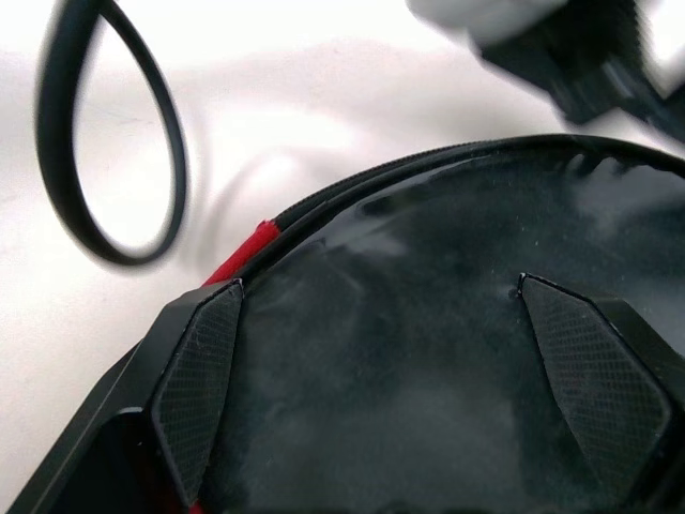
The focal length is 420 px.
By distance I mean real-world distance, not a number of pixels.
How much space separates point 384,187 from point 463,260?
0.030m

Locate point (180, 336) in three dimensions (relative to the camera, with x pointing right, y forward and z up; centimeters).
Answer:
(-2.6, 7.0, -1.3)

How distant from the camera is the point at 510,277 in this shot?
0.109m

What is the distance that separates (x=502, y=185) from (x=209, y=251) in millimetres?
90

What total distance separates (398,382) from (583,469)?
0.039 metres

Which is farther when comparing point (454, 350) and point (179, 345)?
point (454, 350)

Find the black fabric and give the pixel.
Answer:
[428,407]

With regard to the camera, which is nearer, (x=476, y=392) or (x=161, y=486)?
(x=161, y=486)

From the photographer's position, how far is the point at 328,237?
111mm

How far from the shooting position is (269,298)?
10.3cm

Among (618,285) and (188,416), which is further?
(618,285)

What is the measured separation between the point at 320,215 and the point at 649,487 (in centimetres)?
8.2

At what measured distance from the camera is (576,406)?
3.03 inches

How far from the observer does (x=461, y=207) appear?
0.386 feet

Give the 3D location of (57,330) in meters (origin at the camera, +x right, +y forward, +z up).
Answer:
(-0.074, 0.110, -0.019)

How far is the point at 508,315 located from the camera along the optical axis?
0.336 feet

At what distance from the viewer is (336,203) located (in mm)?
110

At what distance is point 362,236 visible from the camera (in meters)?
0.111
